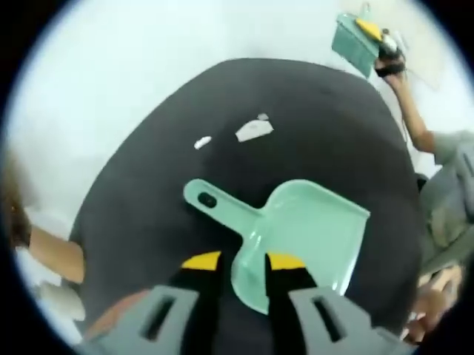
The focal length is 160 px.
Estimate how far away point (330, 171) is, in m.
0.19
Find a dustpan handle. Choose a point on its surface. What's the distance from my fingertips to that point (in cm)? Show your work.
Where the fingertips would meet: at (241, 239), depth: about 12.4 cm
Dustpan handle: at (224, 208), depth: about 14.5 cm
Forward = object depth - fingertip depth = 14.5 - 12.4 = 2.1 cm
Right of the fingertips: about -1.6 cm
Down from the fingertips: about -2.2 cm
Distance = sqrt(forward^2 + right^2 + down^2) = sqrt(2.1^2 + (-1.6)^2 + (-2.2)^2) = 3.4 cm
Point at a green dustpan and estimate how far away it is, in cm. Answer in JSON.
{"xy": [306, 222], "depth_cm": 15.3}
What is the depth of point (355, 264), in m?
0.12
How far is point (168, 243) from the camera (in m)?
0.16
